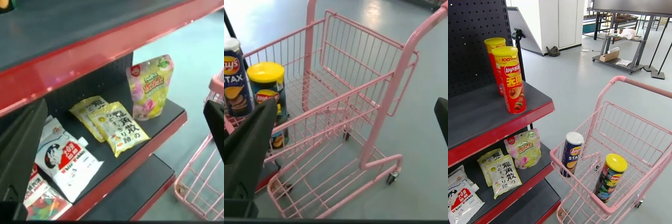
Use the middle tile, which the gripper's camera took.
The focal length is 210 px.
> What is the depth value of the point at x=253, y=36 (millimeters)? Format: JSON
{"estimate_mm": 2334}
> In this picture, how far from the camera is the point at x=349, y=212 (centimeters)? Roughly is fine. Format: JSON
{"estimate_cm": 98}
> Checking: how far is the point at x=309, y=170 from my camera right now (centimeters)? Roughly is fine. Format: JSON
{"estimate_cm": 109}
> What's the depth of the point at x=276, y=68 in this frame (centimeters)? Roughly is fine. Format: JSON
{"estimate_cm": 41}
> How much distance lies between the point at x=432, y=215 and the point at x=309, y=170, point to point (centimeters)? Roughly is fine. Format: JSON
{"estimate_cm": 63}
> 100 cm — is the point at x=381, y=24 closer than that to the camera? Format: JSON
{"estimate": false}
